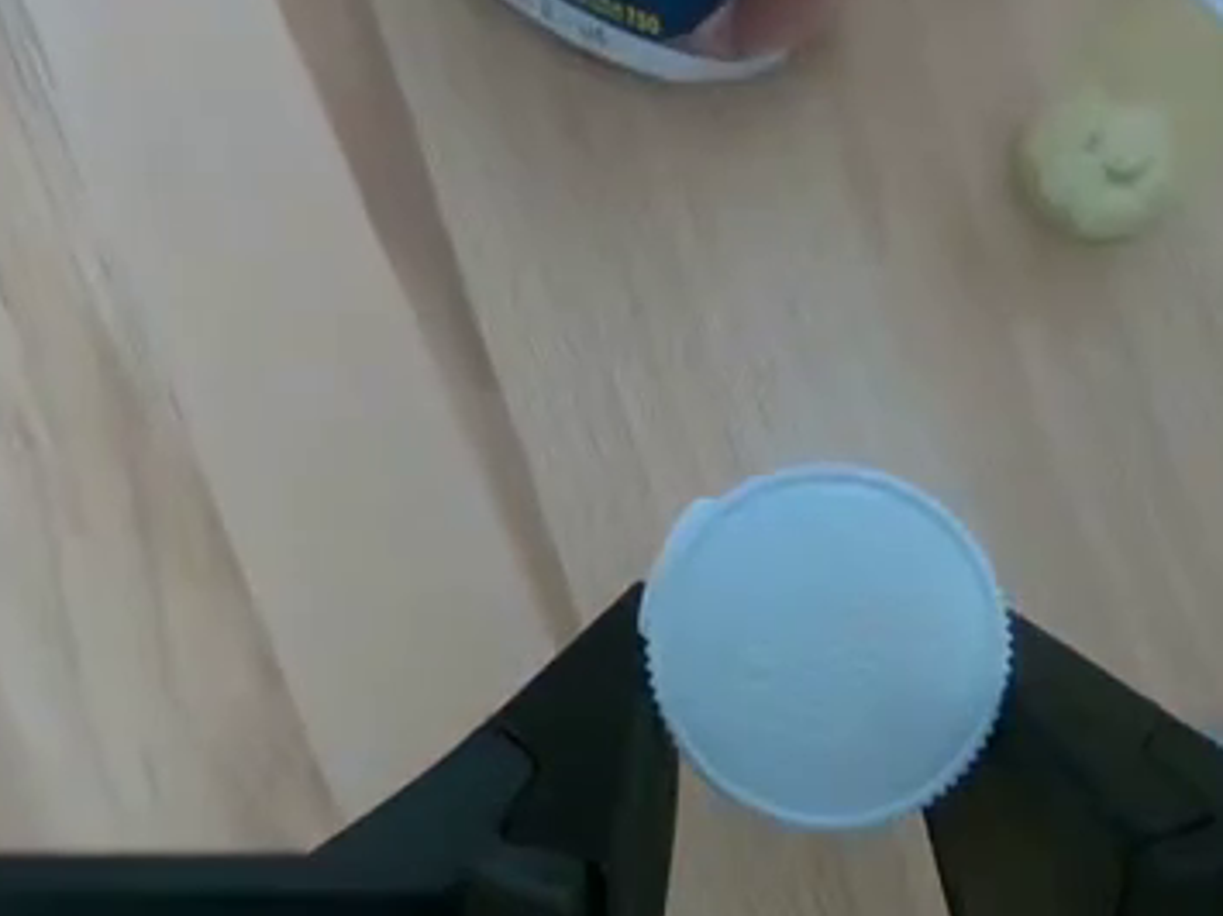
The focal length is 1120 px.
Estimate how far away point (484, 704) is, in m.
0.187
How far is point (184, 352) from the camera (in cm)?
19.9
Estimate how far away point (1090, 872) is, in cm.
6.5
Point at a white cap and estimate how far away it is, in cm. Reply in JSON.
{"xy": [821, 600], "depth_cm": 8.6}
